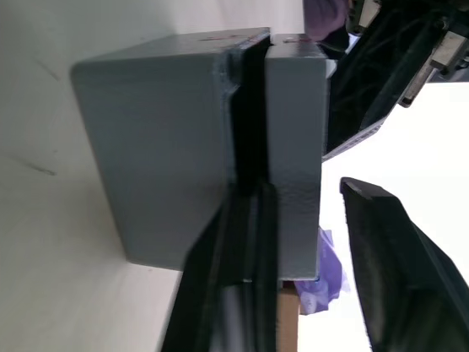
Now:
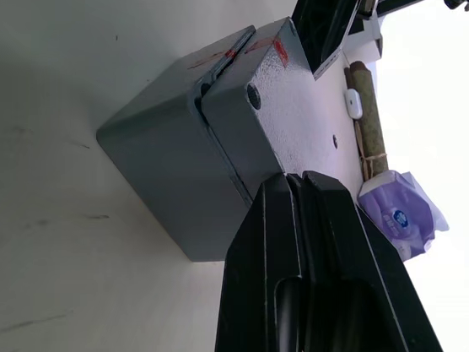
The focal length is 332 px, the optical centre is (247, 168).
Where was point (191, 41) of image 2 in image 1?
[191, 25]
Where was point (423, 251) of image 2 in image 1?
[327, 308]
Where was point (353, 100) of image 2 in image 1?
hidden
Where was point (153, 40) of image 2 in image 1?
[159, 2]
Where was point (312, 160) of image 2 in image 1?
hidden
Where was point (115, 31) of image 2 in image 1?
out of view
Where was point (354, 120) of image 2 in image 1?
hidden
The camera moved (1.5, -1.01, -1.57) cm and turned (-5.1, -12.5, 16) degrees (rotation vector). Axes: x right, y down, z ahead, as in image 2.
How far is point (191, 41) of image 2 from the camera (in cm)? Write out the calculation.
Match in image 1: (191, 25)
Lens distortion: small
Without the rotation = (191, 25) rotated by (5.1, 12.5, -16) degrees = (220, 5)
Shift in y = 5 - 41 = -36 px
Pixels from centre = 5 - 168 = -163 px
Depth = (focal length × move down - pixels from centre × move ahead) / shift = (332 × (-1.01) - (-163) × (-1.57)) / (-36) = (-335.32 - 255.91) / (-36) = -591.23 / (-36) = 16.4 cm
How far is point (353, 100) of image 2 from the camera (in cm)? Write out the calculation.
Match in image 1: hidden, so can't triangulate
Depth ≈ 60.5 cm
